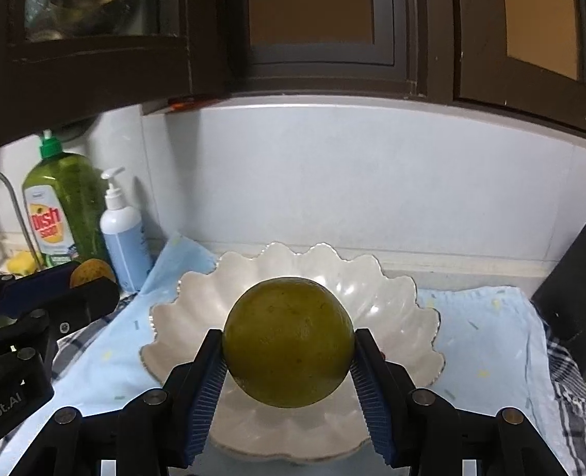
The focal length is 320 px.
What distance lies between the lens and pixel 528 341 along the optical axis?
29.7cm

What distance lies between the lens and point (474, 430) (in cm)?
6.0

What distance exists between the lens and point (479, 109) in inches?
14.33

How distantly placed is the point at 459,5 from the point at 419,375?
45.4cm

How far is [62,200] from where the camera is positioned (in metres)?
0.328

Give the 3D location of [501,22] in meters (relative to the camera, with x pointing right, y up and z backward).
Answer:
(0.291, 0.305, -0.296)

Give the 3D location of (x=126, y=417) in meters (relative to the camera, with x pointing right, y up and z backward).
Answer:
(-0.040, -0.043, -0.060)

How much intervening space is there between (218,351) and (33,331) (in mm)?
72

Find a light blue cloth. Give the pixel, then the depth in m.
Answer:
(480, 338), 0.324 m

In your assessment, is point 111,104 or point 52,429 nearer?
point 52,429

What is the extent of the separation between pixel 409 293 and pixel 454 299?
0.371ft

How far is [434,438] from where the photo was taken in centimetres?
5.5

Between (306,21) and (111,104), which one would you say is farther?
(306,21)

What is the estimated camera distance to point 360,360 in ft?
0.320

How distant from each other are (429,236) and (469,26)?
30.6 centimetres

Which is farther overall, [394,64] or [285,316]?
[394,64]

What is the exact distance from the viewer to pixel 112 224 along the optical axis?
14.83 inches

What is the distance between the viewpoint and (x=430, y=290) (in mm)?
412

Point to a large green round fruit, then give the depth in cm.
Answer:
(289, 341), 9.2 cm
